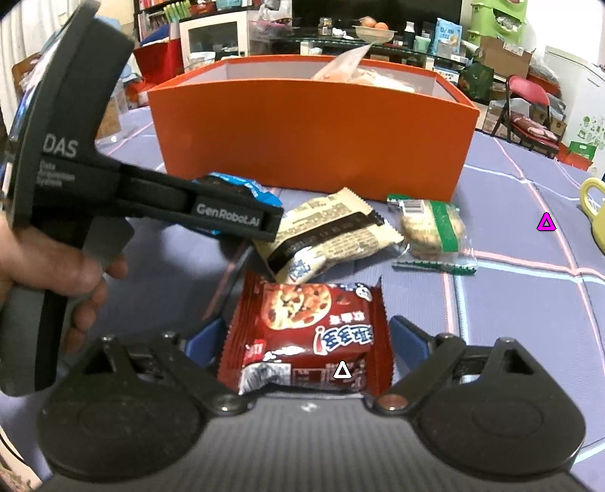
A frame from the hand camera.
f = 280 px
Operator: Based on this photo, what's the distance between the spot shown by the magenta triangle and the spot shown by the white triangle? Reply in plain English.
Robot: The direct distance between the spot shown by the magenta triangle and the spot shown by the white triangle works out to 29.9 cm.
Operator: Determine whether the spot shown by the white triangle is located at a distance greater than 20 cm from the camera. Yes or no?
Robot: No.
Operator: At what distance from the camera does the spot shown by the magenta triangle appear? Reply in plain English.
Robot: The depth of the spot shown by the magenta triangle is 23.9 cm.
